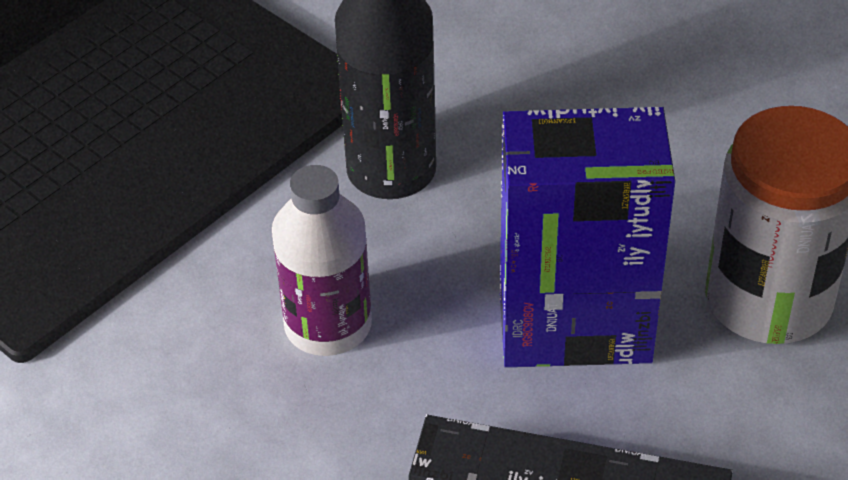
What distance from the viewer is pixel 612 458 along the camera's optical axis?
105.7 cm

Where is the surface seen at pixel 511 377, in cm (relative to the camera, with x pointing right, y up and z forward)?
(5.7, -9.0, 114.5)

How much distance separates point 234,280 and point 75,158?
0.534 feet

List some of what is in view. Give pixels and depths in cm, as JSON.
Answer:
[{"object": "jar", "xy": [780, 225], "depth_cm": 106.7}]

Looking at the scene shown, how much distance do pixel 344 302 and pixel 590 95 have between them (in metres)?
0.302

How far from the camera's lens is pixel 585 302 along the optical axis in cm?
110.1

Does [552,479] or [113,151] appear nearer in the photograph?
[552,479]

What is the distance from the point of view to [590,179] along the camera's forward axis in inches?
40.16

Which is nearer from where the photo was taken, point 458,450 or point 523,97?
point 458,450

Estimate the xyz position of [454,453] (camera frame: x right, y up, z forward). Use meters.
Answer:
(0.019, -0.130, 1.062)

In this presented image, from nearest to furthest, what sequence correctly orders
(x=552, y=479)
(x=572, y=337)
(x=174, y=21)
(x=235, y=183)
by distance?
1. (x=552, y=479)
2. (x=572, y=337)
3. (x=235, y=183)
4. (x=174, y=21)

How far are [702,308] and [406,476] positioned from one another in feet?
0.784

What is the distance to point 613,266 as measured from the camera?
107.5 centimetres

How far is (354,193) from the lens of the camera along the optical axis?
1.257 meters

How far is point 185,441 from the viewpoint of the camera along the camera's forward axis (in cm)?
111.7

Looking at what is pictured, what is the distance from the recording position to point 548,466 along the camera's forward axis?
3.460ft

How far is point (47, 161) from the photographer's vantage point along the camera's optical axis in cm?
126.7

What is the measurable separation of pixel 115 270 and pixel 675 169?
40.6 cm
